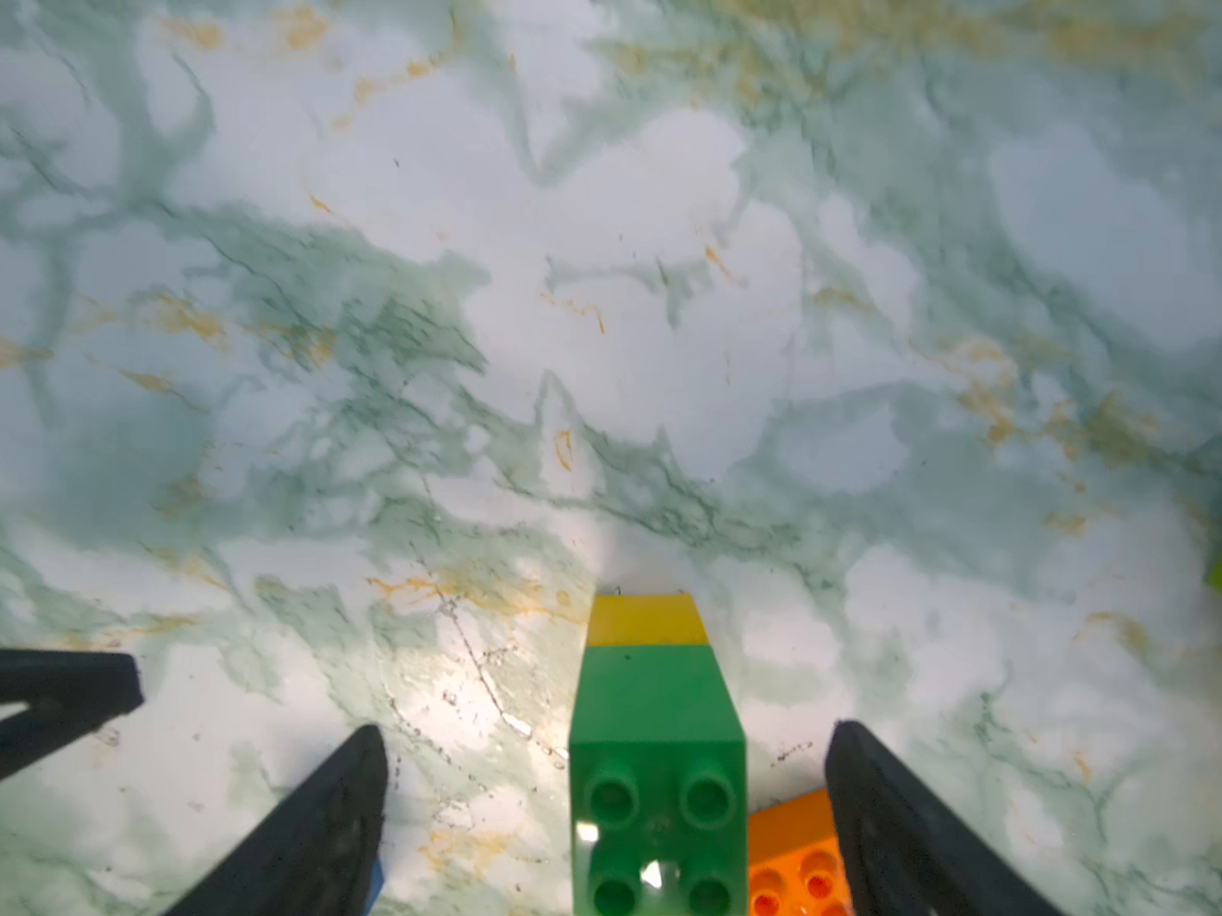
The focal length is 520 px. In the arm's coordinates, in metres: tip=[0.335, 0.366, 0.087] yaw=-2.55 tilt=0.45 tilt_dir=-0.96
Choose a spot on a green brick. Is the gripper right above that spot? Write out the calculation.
Green brick: pixel (655, 727)
Spot straight below the gripper: (597, 754)
Gap right in the picture ≈ 0.010 m
Gap up in the picture ≈ 0.004 m
Picture right, in the arm's axes = (cos(yaw), sin(yaw)) = (cos(-2.55), sin(-2.55)) = (-0.830, -0.558)
Picture up, in the arm's axes = (-sin(yaw), cos(yaw)) = (0.558, -0.830)
Move = gap right × picture right + gap up × picture up = 0.010 × (-0.830, -0.558) + 0.004 × (0.558, -0.830) = (-0.006, -0.009) m
Target = tip + move = (0.335, 0.366) + (-0.006, -0.009) = (0.329, 0.357) m
Length of the move = √((-0.006)² + (-0.009)²) = 0.011 m
Lined up (within 0.02 m)? 0.011 < 0.02, so yes
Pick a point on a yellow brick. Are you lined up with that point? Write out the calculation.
Yellow brick: pixel (629, 620)
Spot straight below the gripper: (597, 754)
Gap right in the picture ≈ 0.009 m
Gap up in the picture ≈ 0.007 m
Picture right, in the arm's axes = (cos(yaw), sin(yaw)) = (cos(-2.55), sin(-2.55)) = (-0.830, -0.558)
Picture up, in the arm's axes = (-sin(yaw), cos(yaw)) = (0.558, -0.830)
Move = gap right × picture right + gap up × picture up = 0.009 × (-0.830, -0.558) + 0.007 × (0.558, -0.830) = (-0.004, -0.011) m
Target = tip + move = (0.335, 0.366) + (-0.004, -0.011) = (0.331, 0.355) m
Length of the move = √((-0.004)² + (-0.011)²) = 0.012 m
Lined up (within 0.02 m)? 0.012 < 0.02, so yes
